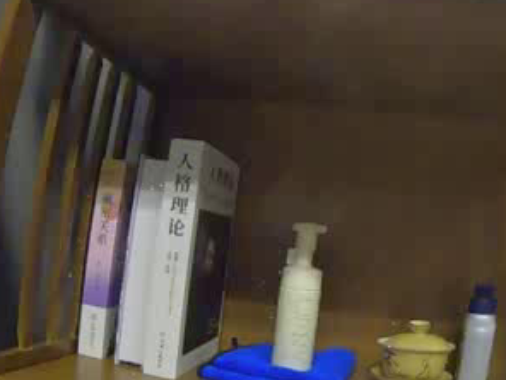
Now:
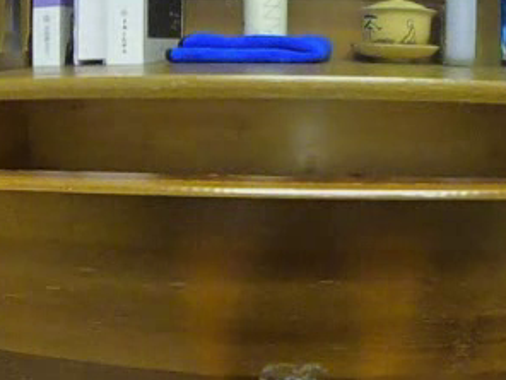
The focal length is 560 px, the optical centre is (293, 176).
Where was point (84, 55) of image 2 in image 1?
[124, 357]
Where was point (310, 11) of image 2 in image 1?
[340, 324]
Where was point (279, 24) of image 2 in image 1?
[305, 352]
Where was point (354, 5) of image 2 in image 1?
[380, 328]
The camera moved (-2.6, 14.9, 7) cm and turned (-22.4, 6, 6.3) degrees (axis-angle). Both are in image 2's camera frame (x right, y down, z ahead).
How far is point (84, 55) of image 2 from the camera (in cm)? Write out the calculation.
Match in image 1: (124, 357)
Lens distortion: too large to triangulate
Depth by eye ≈ 48.3 cm
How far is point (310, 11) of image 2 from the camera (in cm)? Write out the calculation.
Match in image 1: (340, 324)
Lens distortion: too large to triangulate
Depth by eye ≈ 62.5 cm
